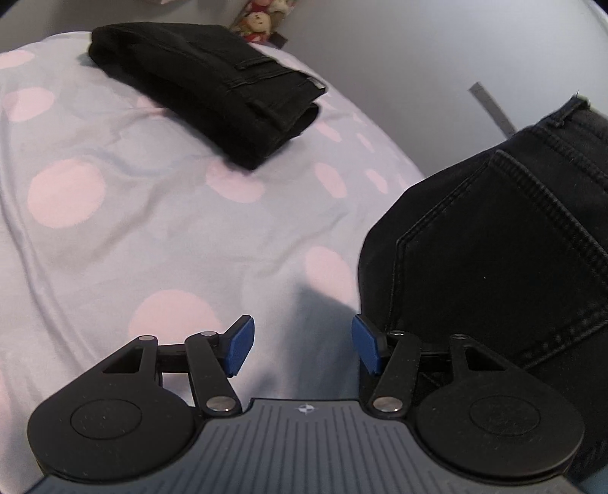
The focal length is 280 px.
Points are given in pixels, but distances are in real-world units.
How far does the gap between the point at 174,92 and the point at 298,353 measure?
29.9 cm

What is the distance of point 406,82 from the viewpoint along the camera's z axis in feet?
4.448

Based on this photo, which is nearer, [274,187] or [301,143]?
[274,187]

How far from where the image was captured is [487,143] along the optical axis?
4.445ft

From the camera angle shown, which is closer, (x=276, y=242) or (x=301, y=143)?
(x=276, y=242)

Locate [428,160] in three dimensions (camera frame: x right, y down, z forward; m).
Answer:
(0.744, -0.567, 1.550)

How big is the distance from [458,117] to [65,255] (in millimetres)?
1795

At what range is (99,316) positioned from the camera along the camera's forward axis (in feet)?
0.470

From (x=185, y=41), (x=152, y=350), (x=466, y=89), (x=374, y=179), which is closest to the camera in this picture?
(x=152, y=350)

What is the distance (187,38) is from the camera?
267mm

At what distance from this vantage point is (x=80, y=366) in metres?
0.120

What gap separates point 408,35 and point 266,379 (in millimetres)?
1791

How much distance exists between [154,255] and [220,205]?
0.280ft

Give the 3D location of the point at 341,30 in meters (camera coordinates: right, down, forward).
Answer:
(0.213, -1.334, 1.299)

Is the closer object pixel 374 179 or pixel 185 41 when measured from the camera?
pixel 185 41

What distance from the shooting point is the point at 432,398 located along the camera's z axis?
0.192 feet

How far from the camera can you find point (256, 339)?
0.206 meters

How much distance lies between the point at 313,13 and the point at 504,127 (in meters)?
1.348

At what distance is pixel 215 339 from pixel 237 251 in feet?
0.473

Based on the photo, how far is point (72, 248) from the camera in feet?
0.487

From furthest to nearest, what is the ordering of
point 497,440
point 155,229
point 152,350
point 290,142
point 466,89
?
point 466,89 > point 290,142 > point 155,229 > point 152,350 > point 497,440

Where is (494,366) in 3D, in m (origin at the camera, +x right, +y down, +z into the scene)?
(0.062, 0.037, 0.072)

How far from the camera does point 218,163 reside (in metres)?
0.278
